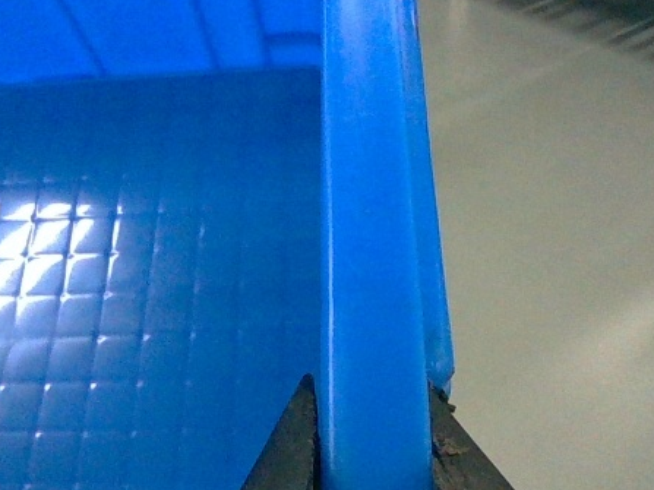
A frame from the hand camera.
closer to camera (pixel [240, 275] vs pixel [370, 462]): pixel [370, 462]
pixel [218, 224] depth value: 286 millimeters
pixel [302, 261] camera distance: 270 millimeters
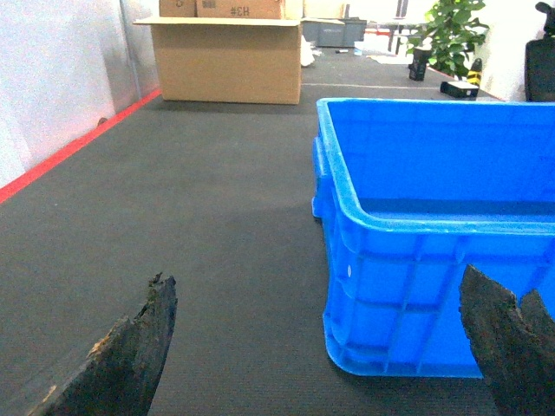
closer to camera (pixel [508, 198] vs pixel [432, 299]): pixel [432, 299]
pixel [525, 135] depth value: 502 millimeters
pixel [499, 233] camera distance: 218 millimeters
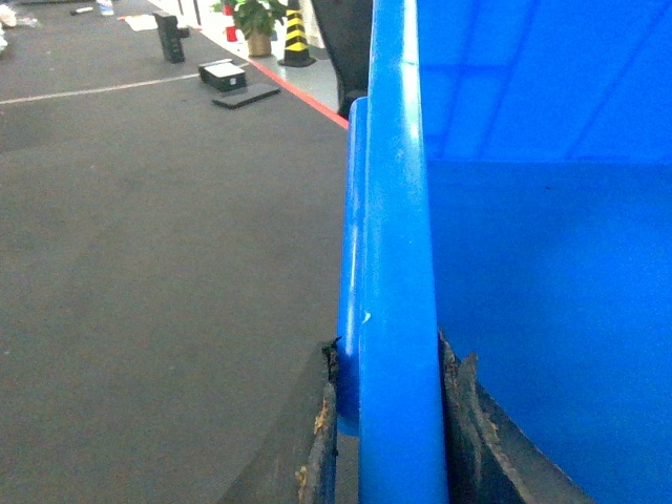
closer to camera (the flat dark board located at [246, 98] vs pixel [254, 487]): pixel [254, 487]
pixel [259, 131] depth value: 892 millimeters
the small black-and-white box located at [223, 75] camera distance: 1062 millimeters
